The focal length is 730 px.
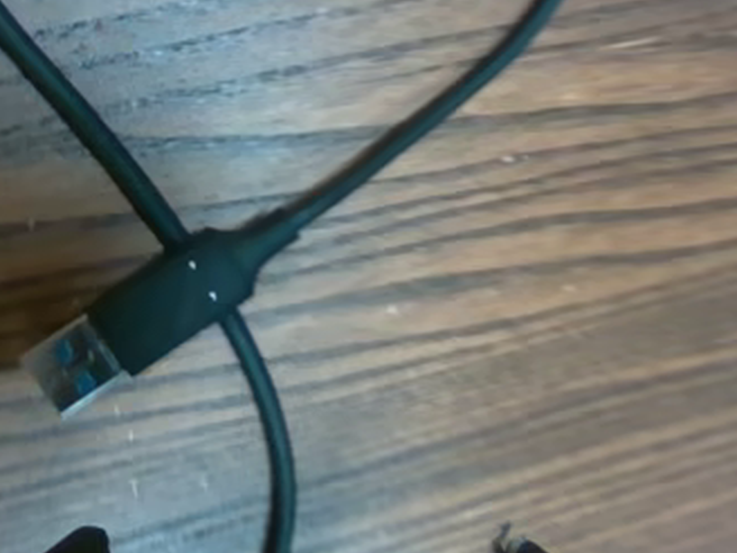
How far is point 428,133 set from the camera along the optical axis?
142mm

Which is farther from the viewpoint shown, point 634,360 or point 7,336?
point 634,360

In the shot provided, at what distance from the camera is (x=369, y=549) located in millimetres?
149

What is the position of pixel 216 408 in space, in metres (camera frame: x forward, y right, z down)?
(0.134, -0.028, 0.024)

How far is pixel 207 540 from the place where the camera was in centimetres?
13.6

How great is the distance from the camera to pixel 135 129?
0.123 metres

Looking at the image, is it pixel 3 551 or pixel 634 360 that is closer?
pixel 3 551

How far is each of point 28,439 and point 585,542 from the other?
12.4 centimetres

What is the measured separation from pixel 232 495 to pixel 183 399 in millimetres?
22

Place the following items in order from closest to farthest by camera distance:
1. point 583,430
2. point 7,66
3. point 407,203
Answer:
point 7,66, point 407,203, point 583,430

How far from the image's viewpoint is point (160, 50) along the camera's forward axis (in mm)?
123

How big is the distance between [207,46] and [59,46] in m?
0.024

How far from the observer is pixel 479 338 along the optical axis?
0.501 feet

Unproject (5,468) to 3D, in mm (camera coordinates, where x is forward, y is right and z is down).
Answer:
(121, -63, 33)

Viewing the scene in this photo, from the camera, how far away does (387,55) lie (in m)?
0.138

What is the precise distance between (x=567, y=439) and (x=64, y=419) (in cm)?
10.6

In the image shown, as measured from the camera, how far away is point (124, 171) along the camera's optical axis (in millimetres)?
121

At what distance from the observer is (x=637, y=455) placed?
0.565 feet

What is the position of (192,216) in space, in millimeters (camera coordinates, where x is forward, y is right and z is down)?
(128, -31, -10)

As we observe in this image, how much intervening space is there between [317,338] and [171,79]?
5.3cm

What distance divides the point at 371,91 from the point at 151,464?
80 mm

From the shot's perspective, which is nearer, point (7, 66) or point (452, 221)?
point (7, 66)

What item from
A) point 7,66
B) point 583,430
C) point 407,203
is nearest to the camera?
point 7,66
